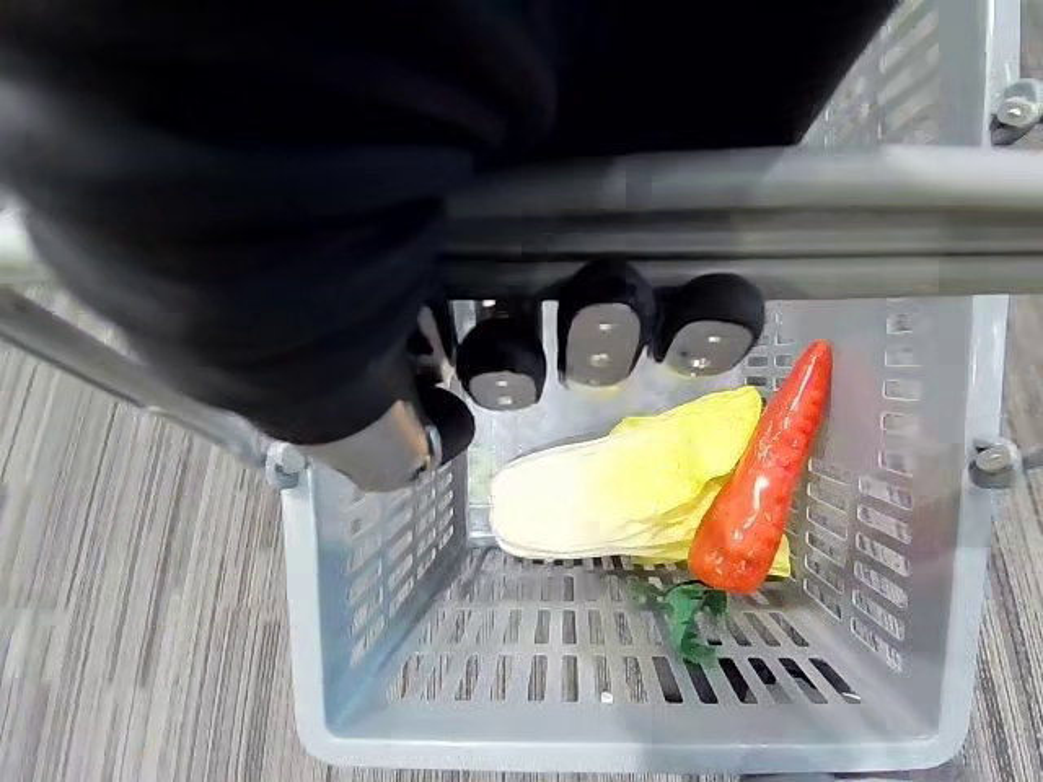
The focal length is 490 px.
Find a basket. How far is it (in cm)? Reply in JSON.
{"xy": [447, 652], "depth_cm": 26.2}
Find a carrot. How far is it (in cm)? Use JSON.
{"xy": [722, 562], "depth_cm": 29.2}
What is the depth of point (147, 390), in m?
0.113
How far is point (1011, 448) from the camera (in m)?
0.179
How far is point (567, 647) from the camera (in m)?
0.266
